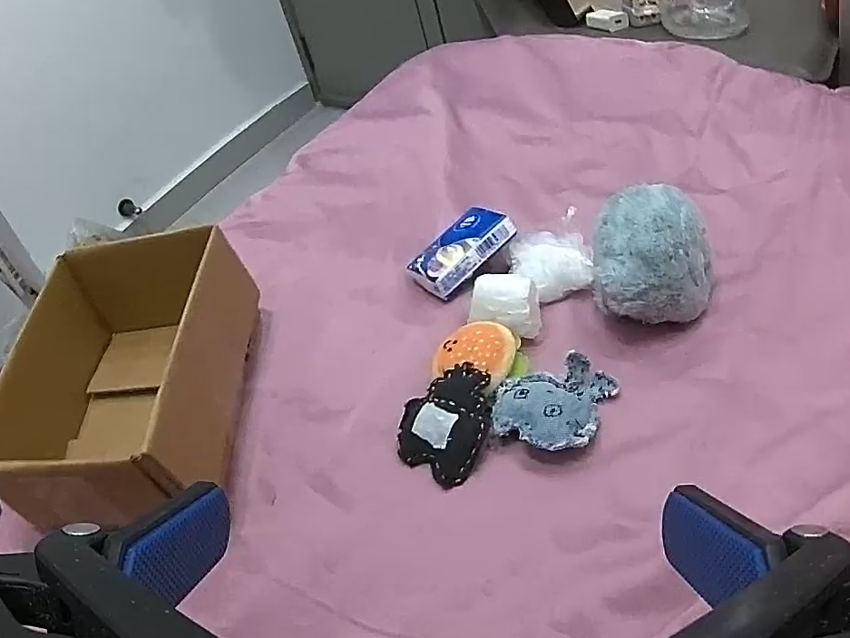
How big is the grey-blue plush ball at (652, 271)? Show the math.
Real span: about 8.3 cm
Endpoints: (651, 184), (654, 323)
Apparent span = sqrt((654 - 651)^2 + (323 - 184)^2) = 139 px
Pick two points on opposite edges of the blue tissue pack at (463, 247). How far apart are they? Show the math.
Real span: about 7.6 cm
Endpoints: (422, 286), (502, 213)
Apparent span = sqrt((502 - 422)^2 + (286 - 213)^2) = 108 px
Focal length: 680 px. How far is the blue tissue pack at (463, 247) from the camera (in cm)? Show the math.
Distance = focal length * real span / apparent span = 680 * 7.6 / 108 = 47.9 cm
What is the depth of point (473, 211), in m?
0.495
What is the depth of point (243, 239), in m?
0.591
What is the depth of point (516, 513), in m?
0.345
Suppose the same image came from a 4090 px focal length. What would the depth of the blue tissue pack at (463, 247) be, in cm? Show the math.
Distance = focal length * real span / apparent span = 4090 * 7.6 / 108 = 287.8 cm
